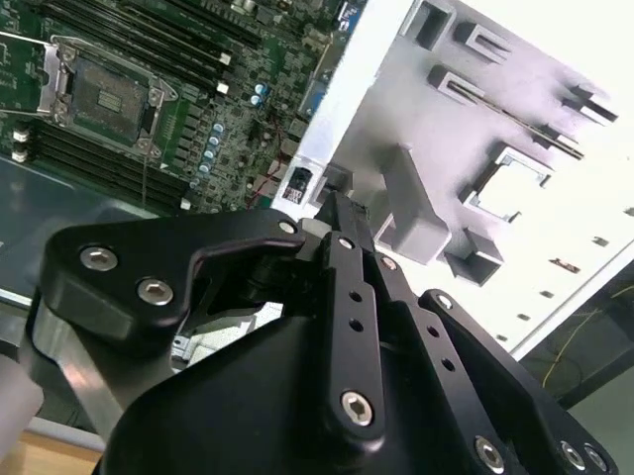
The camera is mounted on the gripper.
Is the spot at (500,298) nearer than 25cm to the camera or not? no
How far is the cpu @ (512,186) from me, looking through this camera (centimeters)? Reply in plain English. Relative to the camera, the cpu @ (512,186) sits at a depth of 35.4cm.
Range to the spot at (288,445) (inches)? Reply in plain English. The estimated depth of the spot at (288,445) from the camera is 2.4in.
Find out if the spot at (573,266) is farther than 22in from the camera no
